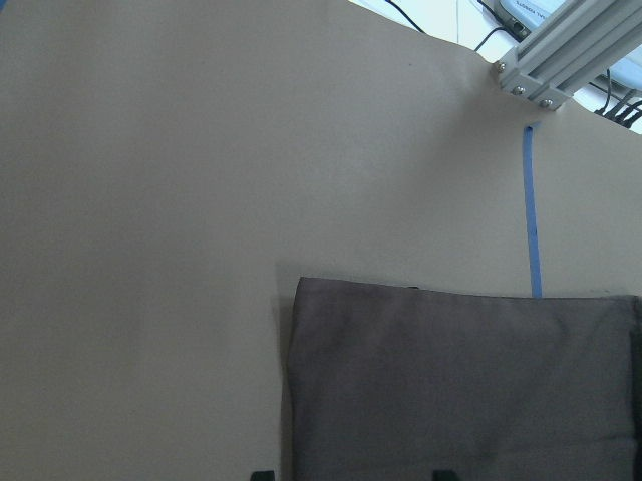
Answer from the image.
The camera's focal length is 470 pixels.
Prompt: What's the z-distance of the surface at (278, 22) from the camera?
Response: 35 centimetres

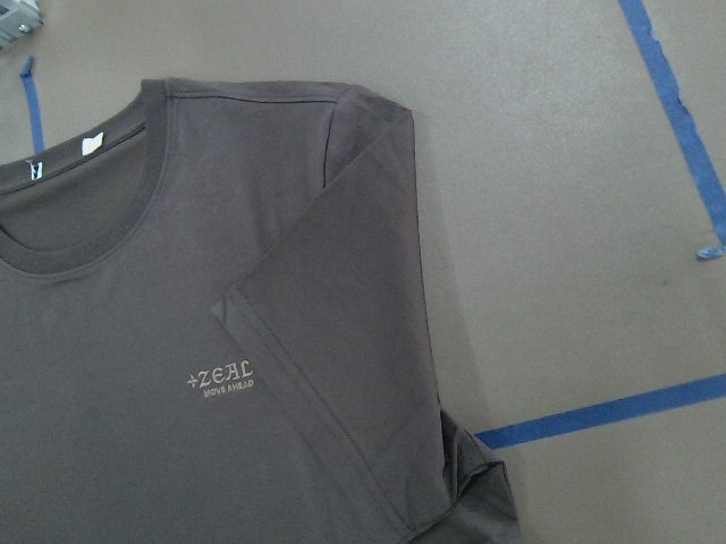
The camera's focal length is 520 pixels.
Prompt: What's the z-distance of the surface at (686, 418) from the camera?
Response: 25 centimetres

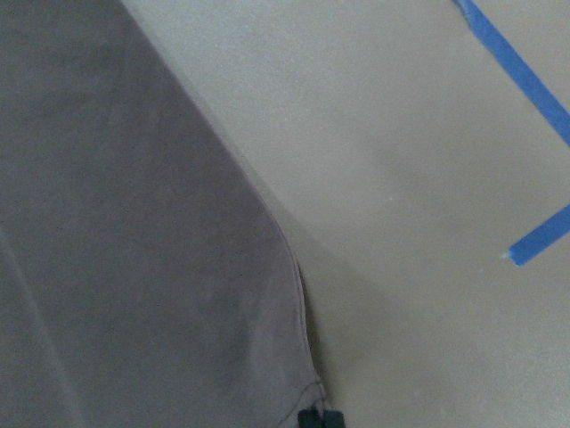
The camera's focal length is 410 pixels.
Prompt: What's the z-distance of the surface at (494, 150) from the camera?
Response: 20 centimetres

